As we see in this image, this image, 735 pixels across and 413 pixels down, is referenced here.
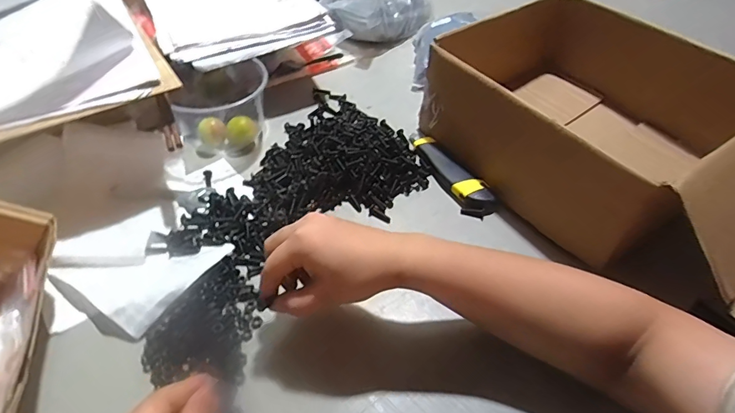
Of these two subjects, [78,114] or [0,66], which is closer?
[78,114]

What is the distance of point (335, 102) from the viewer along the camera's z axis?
66.4 centimetres

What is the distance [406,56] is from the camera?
769mm

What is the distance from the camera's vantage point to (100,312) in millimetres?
407

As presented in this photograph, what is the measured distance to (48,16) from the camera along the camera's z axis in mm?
524

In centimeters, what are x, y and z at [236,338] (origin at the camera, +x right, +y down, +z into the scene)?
(-11.9, 12.0, 40.4)

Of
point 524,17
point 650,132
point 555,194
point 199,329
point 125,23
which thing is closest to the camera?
point 199,329

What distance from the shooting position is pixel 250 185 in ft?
1.77

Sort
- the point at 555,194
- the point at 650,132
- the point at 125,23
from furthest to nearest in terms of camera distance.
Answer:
the point at 650,132 > the point at 125,23 > the point at 555,194

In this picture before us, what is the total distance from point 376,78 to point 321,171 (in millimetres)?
269

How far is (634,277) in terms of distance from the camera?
0.44 meters

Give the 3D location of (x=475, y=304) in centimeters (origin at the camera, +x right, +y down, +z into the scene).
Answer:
(8.5, 7.7, 35.2)

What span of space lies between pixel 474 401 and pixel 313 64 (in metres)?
0.55

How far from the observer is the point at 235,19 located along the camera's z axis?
616 mm

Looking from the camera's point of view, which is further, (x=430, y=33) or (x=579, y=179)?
(x=430, y=33)

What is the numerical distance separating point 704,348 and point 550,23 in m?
0.56

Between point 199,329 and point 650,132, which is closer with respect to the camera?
point 199,329

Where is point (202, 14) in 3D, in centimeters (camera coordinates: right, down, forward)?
(-23.1, -27.0, 62.4)

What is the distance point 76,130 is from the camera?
1.645 feet

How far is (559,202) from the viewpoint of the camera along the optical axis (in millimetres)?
454

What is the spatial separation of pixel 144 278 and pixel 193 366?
0.12 metres

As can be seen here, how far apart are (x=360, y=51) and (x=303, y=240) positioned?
0.53m

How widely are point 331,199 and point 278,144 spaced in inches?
5.08
